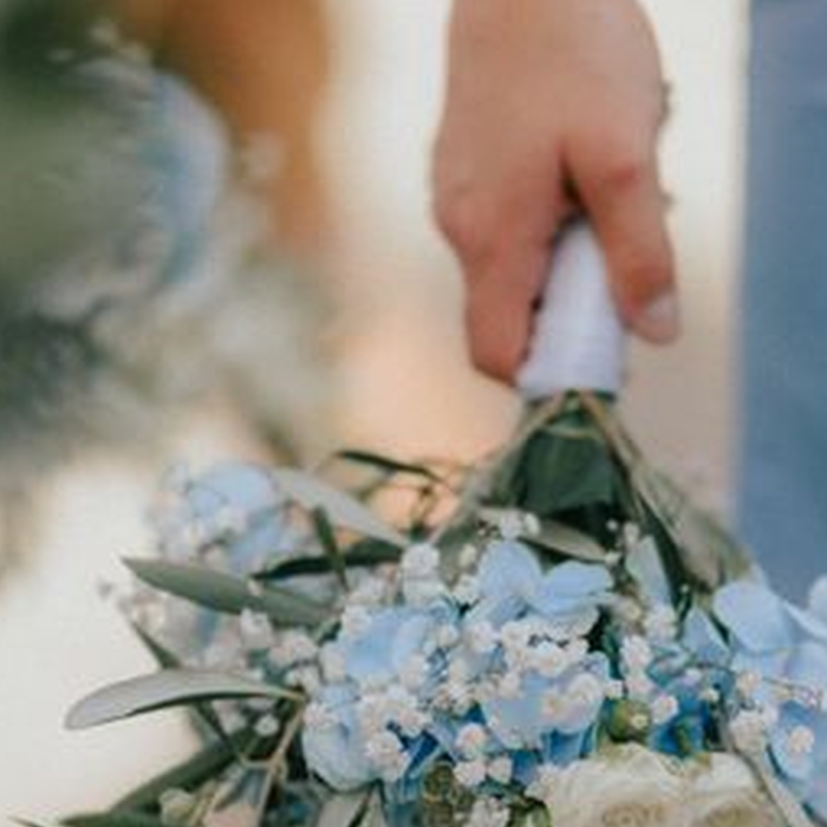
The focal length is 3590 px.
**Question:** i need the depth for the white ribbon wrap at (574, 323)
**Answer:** Approximately 1.103 metres.

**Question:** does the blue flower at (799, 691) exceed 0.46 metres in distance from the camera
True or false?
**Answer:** true

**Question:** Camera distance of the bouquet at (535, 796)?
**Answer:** 0.975 metres from the camera.

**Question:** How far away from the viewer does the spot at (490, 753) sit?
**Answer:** Close to 0.978 metres.

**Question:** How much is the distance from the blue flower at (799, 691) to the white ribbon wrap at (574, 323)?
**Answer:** I'd say 0.168 metres.

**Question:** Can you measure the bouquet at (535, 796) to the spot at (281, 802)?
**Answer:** Approximately 0.099 metres.

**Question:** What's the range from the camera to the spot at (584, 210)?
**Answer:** Maybe 1.108 metres.

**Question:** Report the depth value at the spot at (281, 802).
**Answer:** 1.041 metres from the camera.

